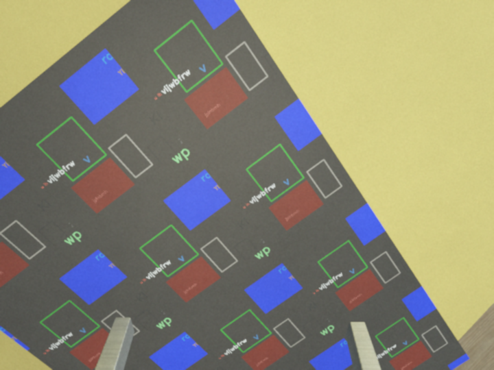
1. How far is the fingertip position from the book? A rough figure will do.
It measures 48 millimetres.
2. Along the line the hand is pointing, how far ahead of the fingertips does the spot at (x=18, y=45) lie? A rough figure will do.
67 millimetres forward.
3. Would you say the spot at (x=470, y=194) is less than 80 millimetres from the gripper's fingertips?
no
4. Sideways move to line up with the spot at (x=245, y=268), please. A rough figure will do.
Estimate: 2 millimetres to the right.
